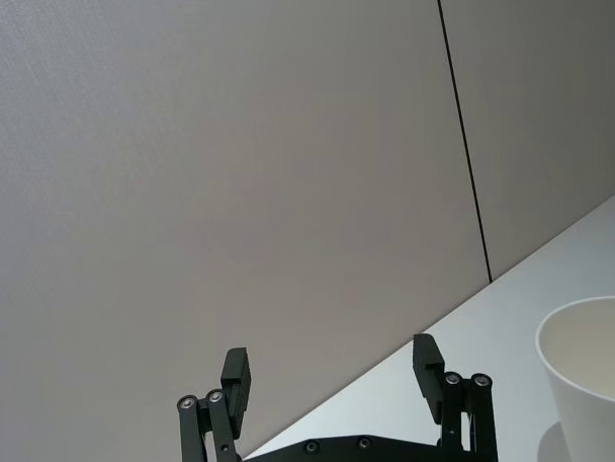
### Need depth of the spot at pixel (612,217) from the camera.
It's roughly 57.6 cm from the lens.

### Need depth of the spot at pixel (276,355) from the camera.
It's roughly 36.3 cm from the lens.

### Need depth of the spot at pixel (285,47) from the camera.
It's roughly 32.9 cm from the lens.

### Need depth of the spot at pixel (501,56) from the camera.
It's roughly 46.1 cm from the lens.

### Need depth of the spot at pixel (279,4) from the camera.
It's roughly 32.2 cm from the lens.

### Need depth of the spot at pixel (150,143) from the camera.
It's roughly 28.8 cm from the lens.

